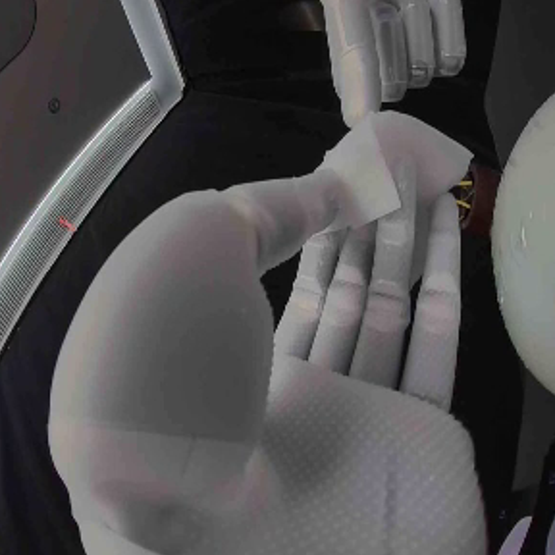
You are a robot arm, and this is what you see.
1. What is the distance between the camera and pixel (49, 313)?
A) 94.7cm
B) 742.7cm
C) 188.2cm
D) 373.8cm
A
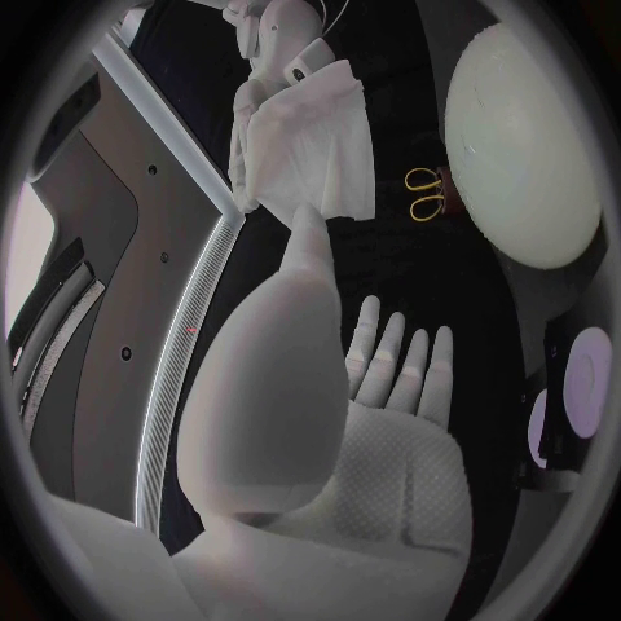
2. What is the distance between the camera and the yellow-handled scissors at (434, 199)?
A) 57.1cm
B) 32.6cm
B
